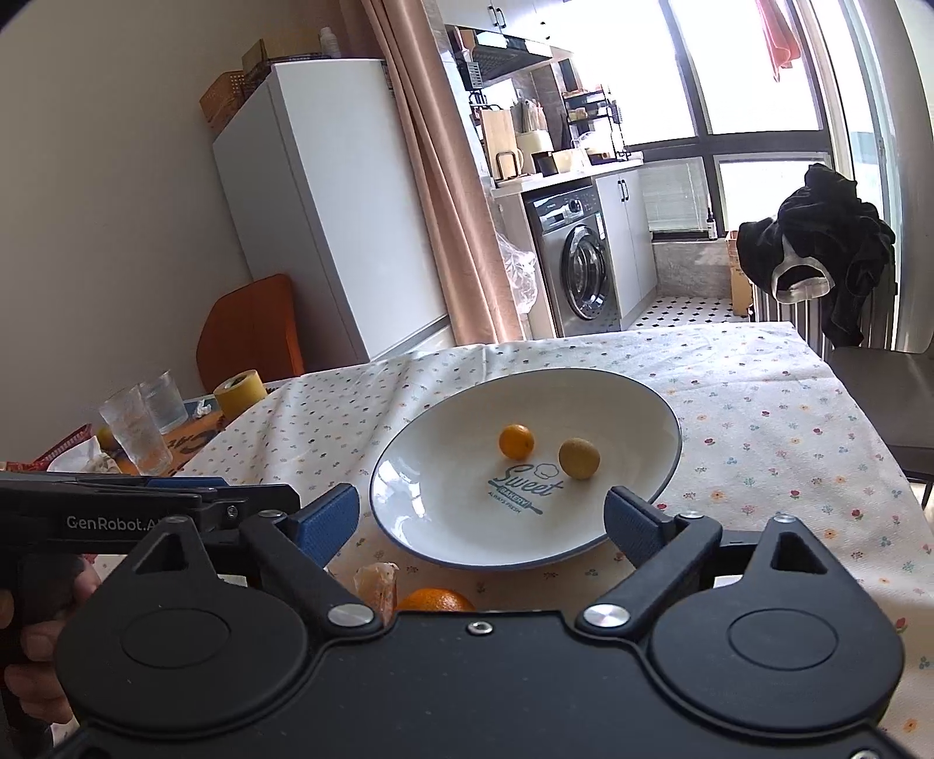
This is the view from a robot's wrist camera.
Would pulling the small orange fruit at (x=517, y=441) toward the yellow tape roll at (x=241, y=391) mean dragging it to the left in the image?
yes
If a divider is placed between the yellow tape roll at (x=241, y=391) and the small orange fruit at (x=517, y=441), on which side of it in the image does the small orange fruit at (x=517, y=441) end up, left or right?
right
